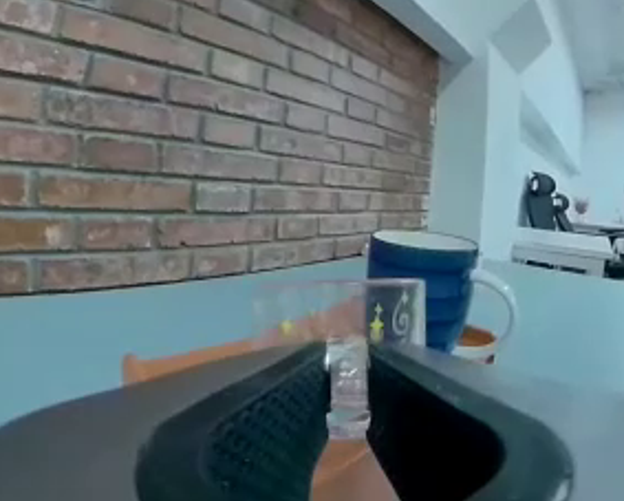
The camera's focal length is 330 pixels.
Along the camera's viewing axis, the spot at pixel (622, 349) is 36.3 centimetres out.
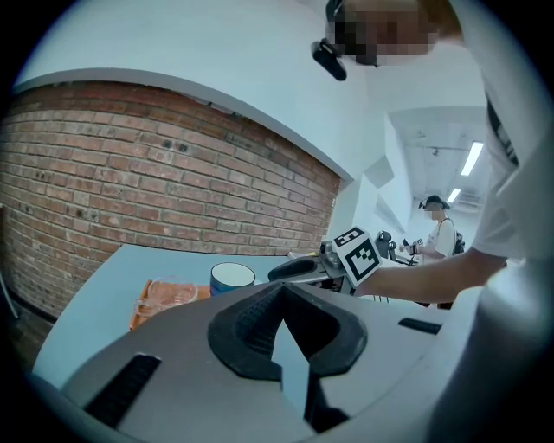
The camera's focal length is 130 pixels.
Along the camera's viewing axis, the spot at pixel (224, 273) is 19.9 centimetres out.
